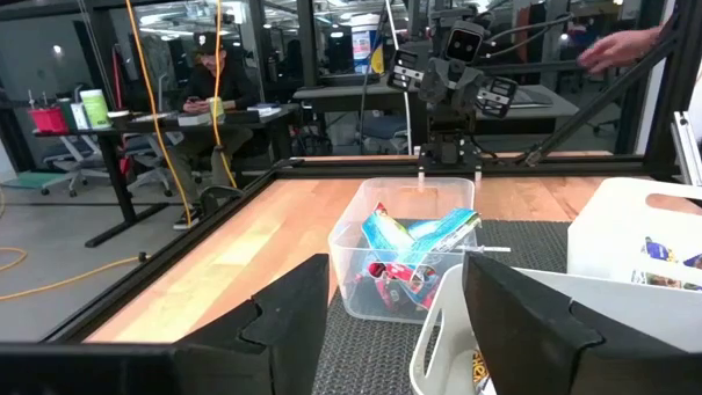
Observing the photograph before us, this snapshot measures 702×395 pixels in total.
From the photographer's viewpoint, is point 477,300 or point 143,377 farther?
point 477,300

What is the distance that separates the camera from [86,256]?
2705 mm

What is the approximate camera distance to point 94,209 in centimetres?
361.3

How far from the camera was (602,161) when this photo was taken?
0.721 m

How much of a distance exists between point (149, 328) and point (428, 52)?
1.700ft

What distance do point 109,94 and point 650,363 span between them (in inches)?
125.10

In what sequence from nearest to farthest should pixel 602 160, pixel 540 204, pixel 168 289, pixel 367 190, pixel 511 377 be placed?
pixel 511 377 → pixel 168 289 → pixel 367 190 → pixel 540 204 → pixel 602 160

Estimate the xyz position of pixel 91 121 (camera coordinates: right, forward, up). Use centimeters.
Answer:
(-164.0, 238.0, 48.3)

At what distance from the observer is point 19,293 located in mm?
2306

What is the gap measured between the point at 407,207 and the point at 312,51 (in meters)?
0.714

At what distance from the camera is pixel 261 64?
8.895 ft

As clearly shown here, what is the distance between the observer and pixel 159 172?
3.089 m

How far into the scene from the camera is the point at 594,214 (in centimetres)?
36.3

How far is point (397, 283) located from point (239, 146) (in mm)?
2220

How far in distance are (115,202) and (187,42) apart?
208.2 centimetres

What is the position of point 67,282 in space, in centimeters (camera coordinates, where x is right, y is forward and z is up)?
(-179.8, 237.5, -53.9)

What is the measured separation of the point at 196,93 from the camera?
243.3 cm

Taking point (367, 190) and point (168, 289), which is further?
point (367, 190)

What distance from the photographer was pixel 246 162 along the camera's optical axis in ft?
8.727

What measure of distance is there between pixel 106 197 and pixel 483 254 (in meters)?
4.433

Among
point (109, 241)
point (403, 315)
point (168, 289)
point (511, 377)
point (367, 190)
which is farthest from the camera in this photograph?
point (109, 241)

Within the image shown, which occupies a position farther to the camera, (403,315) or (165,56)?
(165,56)

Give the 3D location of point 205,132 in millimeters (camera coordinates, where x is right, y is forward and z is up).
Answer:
(-897, 2338, 402)
